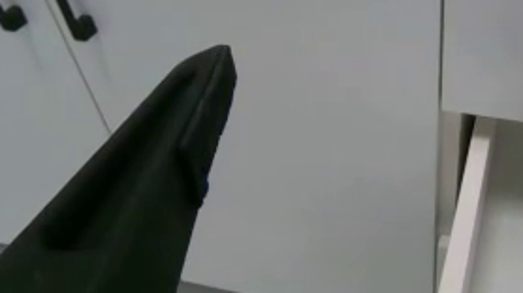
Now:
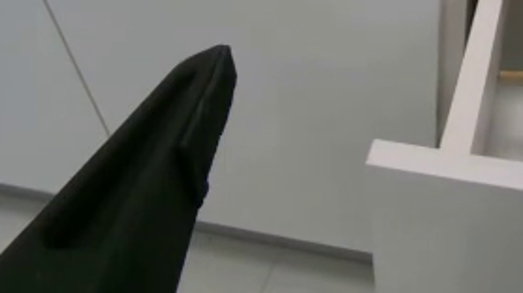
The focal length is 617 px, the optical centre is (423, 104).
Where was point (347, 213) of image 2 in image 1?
[358, 291]
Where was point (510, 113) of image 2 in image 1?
[497, 223]
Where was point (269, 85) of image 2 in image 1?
[296, 198]
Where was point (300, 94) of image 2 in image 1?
[321, 206]
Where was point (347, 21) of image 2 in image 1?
[361, 159]
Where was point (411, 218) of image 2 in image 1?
out of view
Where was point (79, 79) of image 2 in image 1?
hidden
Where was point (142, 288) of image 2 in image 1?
on the gripper
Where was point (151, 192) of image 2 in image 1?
on the gripper
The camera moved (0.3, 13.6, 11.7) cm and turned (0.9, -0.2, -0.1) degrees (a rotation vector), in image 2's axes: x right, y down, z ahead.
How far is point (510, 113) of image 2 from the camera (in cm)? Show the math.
Same point in image 1: (497, 223)
Lens distortion: small
Without the rotation = (497, 223) rotated by (-0.9, 0.2, 0.1) degrees = (499, 233)
Disparity in y = 233 - 113 = 120 px
Pixels from centre = 233 - 104 = 129 px
Depth = (focal length · move down - pixels from centre · move ahead) / disparity = (617 · 13.6 - 129 · 11.7) / 120 = (8391.2 - 1509.3) / 120 = 6881.9 / 120 = 57.3 cm
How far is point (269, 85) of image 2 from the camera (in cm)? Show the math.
Same point in image 1: (296, 198)
Lens distortion: small
Without the rotation = (296, 198) rotated by (-0.9, 0.2, 0.1) degrees = (298, 208)
Disparity in y = 208 - 85 = 123 px
Pixels from centre = 208 - 104 = 104 px
Depth = (focal length · move down - pixels from centre · move ahead) / disparity = (617 · 13.6 - 104 · 11.7) / 123 = (8391.2 - 1216.8) / 123 = 7174.4 / 123 = 58.3 cm
